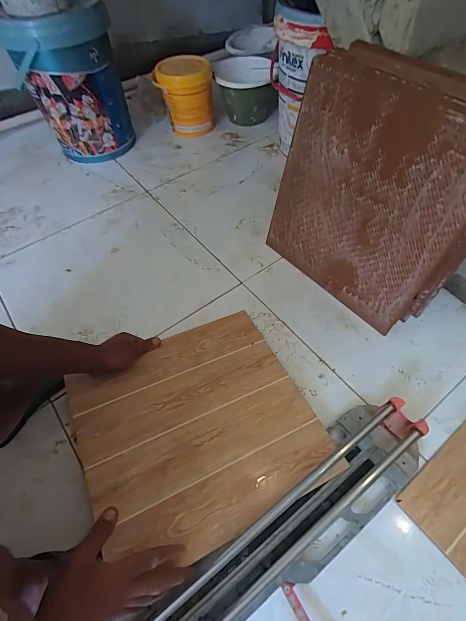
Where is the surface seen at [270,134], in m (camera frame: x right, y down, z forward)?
(0.153, -0.681, 1.309)

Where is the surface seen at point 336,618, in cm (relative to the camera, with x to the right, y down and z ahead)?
(15.3, 45.3, 44.1)

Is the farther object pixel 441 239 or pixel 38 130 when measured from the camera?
pixel 38 130

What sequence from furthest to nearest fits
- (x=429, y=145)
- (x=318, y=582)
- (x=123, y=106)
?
(x=123, y=106) → (x=429, y=145) → (x=318, y=582)

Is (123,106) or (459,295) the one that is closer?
(459,295)

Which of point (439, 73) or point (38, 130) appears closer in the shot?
point (439, 73)

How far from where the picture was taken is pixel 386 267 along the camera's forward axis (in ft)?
2.135

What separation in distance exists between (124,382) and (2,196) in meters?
0.889

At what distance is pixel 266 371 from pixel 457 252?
0.433 metres

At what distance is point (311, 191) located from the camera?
739mm

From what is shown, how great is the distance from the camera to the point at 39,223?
105.1 centimetres

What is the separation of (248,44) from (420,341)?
1422mm

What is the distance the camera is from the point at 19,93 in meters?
1.315

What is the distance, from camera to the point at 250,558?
476 mm

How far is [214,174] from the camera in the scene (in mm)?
1113

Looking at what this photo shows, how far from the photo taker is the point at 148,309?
0.826 metres

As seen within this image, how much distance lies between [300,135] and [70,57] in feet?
2.416

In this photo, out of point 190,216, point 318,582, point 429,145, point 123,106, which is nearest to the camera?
point 318,582

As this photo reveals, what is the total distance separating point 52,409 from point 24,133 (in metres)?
1.153

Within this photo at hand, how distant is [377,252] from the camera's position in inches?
25.67

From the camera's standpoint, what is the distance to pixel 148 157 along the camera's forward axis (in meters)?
1.217

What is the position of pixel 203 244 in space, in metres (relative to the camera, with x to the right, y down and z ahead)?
(-0.078, -0.180, 0.929)

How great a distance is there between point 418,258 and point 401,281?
0.058 m
